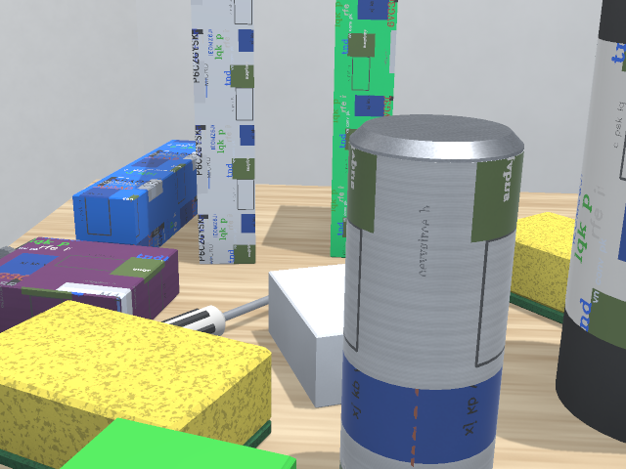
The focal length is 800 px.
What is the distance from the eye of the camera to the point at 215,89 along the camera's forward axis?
47.2 centimetres

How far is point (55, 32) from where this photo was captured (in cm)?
276.0

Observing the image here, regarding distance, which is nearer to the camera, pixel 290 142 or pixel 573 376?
pixel 573 376

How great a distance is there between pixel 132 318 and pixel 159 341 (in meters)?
0.027

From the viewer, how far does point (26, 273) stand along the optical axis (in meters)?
0.412

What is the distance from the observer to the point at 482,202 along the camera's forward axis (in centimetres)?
22.5

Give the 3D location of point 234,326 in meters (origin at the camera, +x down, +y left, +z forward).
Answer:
(0.049, 0.041, 0.419)

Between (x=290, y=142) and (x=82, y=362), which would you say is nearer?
(x=82, y=362)

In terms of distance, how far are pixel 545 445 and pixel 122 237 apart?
11.32 inches

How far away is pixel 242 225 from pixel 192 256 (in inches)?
1.78

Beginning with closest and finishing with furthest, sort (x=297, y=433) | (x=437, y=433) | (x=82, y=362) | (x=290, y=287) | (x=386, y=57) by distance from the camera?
1. (x=437, y=433)
2. (x=82, y=362)
3. (x=297, y=433)
4. (x=290, y=287)
5. (x=386, y=57)

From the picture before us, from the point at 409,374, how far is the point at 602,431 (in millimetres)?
130

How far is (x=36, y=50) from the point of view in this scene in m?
2.735

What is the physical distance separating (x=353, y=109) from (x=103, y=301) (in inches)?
7.78

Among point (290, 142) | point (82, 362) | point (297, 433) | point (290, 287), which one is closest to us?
point (82, 362)

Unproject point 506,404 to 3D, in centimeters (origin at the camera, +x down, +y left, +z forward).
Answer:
(7.4, -8.4, 34.8)

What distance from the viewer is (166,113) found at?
2.918 feet

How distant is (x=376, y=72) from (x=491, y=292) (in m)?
0.272

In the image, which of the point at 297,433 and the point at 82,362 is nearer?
the point at 82,362

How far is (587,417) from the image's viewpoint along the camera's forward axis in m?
0.332

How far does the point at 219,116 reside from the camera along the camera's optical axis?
47.7 centimetres

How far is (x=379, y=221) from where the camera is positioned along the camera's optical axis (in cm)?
23.2

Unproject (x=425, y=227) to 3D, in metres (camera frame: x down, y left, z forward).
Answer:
(-0.002, -0.032, 0.225)
